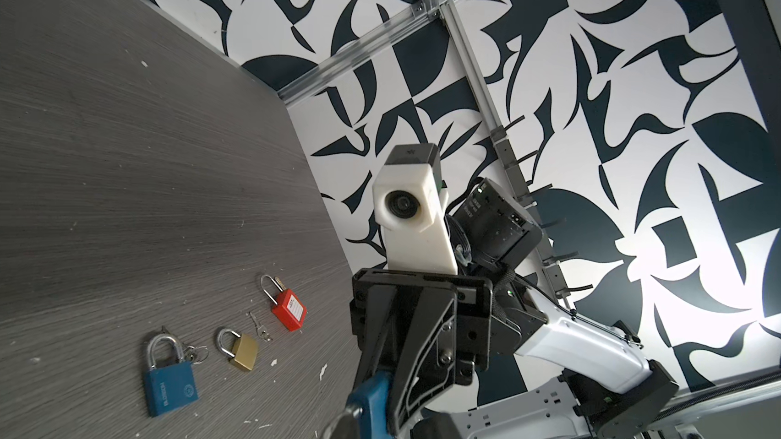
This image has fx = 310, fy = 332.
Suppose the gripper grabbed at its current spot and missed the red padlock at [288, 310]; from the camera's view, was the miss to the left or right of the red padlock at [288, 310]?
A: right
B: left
A
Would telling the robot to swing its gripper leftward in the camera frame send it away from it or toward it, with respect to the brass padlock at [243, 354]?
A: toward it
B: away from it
A
